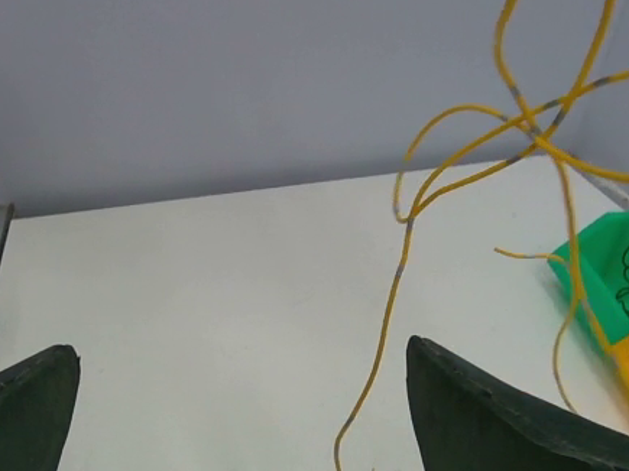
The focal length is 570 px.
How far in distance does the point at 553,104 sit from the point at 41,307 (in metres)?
0.665

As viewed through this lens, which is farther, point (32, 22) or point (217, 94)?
point (217, 94)

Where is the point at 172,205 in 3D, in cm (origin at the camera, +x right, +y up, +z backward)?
(-16.8, 3.5, -66.8)

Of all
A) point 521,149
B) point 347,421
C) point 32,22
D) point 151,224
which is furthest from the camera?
point 521,149

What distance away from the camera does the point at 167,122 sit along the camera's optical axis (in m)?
0.648

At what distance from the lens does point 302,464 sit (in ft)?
1.326

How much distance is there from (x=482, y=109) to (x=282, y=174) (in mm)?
258

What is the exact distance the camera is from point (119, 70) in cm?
60.1

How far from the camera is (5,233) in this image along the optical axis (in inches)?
24.14

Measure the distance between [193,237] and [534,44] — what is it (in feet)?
1.532

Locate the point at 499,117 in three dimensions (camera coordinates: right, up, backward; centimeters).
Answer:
(23.4, 14.9, -76.7)

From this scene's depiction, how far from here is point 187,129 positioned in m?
0.660

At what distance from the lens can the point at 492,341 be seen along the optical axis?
1.686 ft

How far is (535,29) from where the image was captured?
713 millimetres

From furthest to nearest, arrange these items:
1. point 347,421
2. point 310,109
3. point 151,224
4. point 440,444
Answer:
point 310,109 > point 151,224 > point 347,421 > point 440,444

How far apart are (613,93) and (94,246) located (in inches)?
25.74

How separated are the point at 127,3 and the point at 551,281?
1.647 ft

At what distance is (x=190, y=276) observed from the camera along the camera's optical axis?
56.7cm

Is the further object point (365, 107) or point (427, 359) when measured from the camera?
point (365, 107)

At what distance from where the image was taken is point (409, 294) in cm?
55.9

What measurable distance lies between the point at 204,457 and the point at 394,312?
0.223m

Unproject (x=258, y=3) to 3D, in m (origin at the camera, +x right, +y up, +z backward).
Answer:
(-0.060, 0.239, -0.605)

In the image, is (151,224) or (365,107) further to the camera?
(365,107)
